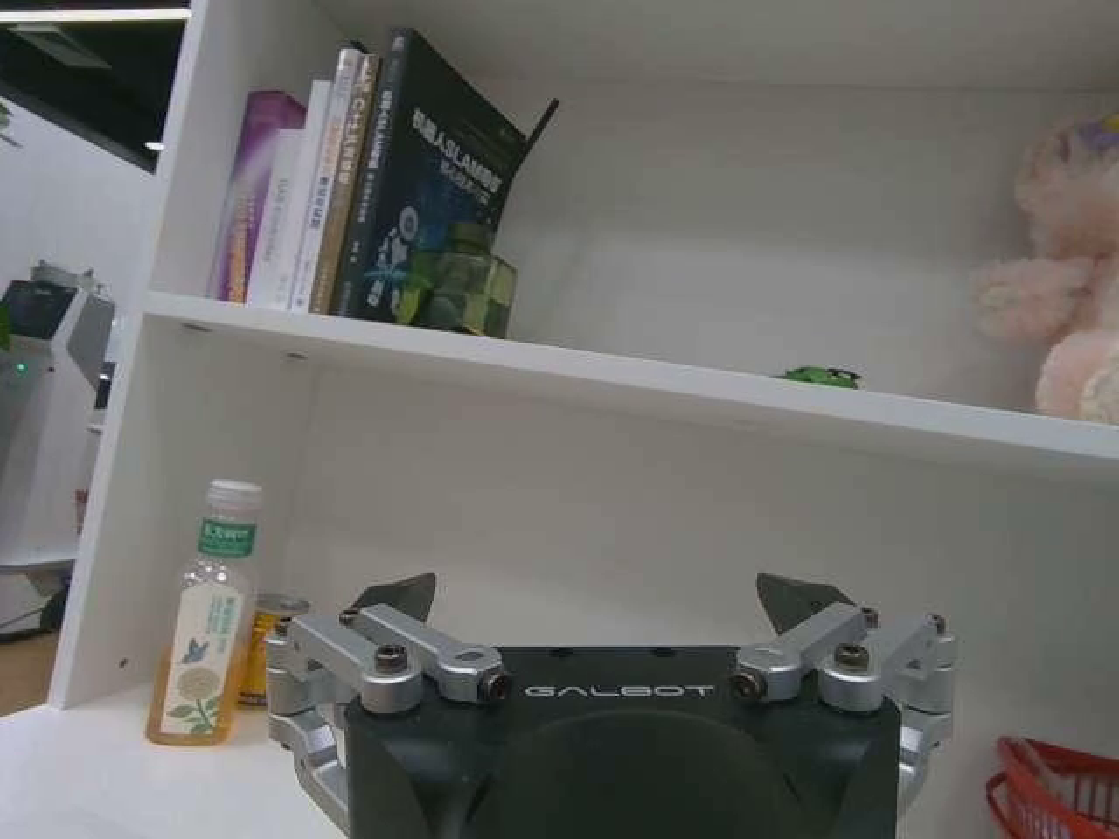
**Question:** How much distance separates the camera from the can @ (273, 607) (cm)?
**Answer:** I'd estimate 62.3 cm.

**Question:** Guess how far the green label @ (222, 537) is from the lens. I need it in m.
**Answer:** Estimated at 0.543 m.

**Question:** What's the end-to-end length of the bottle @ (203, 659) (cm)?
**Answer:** It's 20.3 cm long.

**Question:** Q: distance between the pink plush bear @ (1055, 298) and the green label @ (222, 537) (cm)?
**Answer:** ~63.7 cm

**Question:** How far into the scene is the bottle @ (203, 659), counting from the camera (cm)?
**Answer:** Approximately 52.9 cm.

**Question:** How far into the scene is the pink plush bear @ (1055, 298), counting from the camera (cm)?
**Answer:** Around 47.3 cm.

